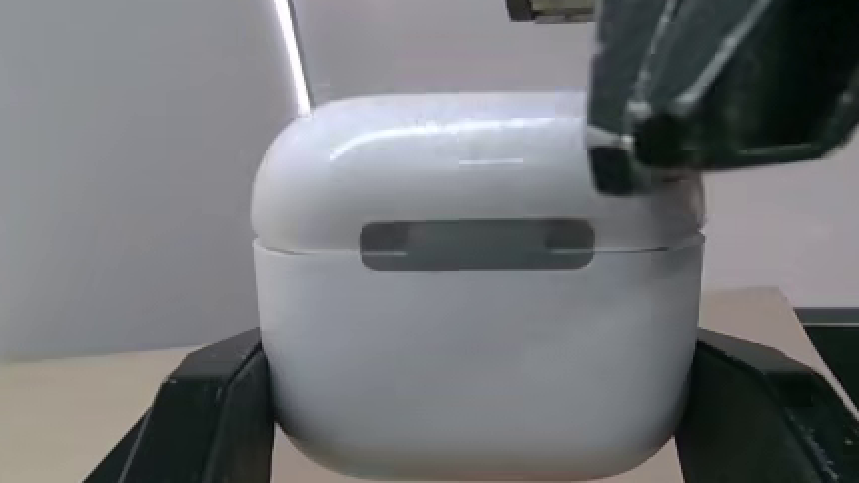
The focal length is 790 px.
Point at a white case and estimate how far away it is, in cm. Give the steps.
Pixel: (473, 289)
Endpoints: (257, 286), (699, 286)
Size in pixels = 699 - 257 = 442 px
Real size ~ 4.6 cm
Distance from the camera = focal length * real size / size in pixels = 790 * 4.6 / 442 = 8.2 cm
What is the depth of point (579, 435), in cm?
8.4
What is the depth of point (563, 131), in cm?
7.4
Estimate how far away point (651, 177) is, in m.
0.068
